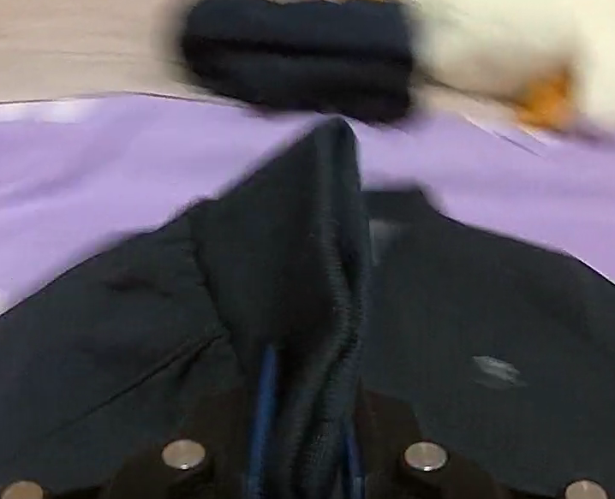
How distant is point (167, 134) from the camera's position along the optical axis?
56.9 centimetres

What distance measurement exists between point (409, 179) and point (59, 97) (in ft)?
1.40

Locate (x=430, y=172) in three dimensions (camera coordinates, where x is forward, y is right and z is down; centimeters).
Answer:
(60.0, 14.3, -8.9)

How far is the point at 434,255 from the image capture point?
41.6cm

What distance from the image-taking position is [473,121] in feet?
2.08

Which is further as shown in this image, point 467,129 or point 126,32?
point 126,32

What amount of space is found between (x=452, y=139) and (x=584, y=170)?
0.620ft

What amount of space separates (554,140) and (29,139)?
0.65 m

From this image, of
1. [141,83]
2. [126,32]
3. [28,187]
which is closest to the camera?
[28,187]

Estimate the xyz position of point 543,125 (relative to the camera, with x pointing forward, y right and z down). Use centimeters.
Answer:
(64.0, 31.5, -16.2)

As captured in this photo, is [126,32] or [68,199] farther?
[126,32]

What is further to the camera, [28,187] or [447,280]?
[28,187]

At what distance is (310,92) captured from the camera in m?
0.58

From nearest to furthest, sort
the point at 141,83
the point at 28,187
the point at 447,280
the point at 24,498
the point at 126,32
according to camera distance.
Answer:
the point at 24,498 → the point at 447,280 → the point at 28,187 → the point at 141,83 → the point at 126,32

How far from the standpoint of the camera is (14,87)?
57.9 centimetres

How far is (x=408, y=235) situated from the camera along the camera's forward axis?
432 mm

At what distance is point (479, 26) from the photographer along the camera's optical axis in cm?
63.4

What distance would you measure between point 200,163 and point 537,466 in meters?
0.45

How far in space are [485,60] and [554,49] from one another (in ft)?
0.33

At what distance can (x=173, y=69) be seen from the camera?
64.9 cm

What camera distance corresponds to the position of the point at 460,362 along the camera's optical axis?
34.3 centimetres

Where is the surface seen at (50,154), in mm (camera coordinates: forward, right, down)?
(542, -291, -105)

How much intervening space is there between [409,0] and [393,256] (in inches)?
16.88
